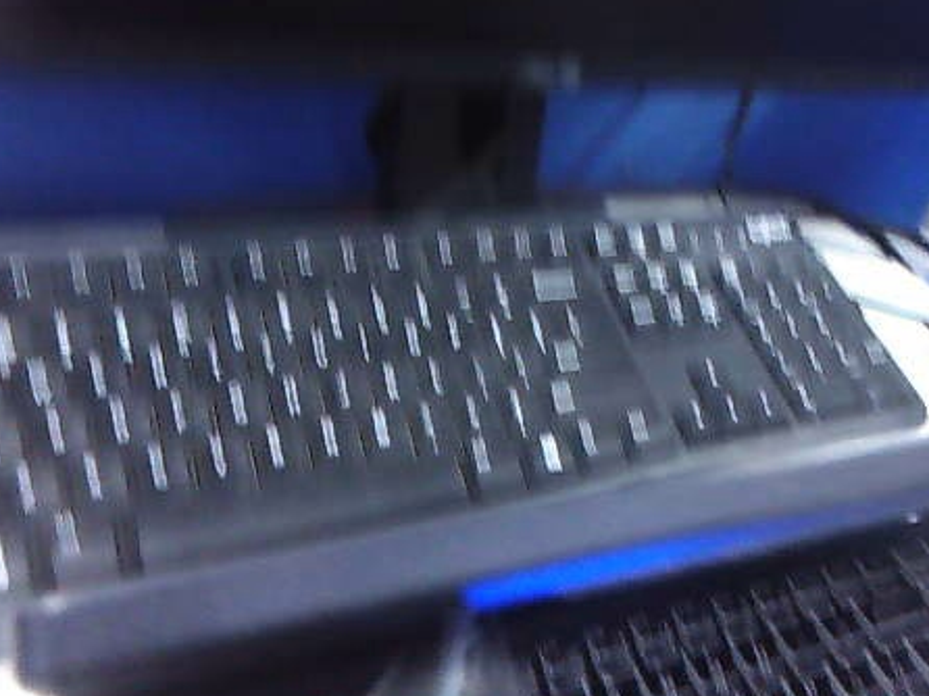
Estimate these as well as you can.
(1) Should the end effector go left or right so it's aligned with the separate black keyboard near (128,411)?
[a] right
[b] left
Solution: [b] left
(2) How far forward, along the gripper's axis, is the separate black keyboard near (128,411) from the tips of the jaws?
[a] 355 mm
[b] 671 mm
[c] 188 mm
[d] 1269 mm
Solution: [c] 188 mm
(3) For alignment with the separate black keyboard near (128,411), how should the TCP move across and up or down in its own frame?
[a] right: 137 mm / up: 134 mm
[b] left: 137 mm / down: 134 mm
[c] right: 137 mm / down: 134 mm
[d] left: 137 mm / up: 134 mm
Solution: [b] left: 137 mm / down: 134 mm
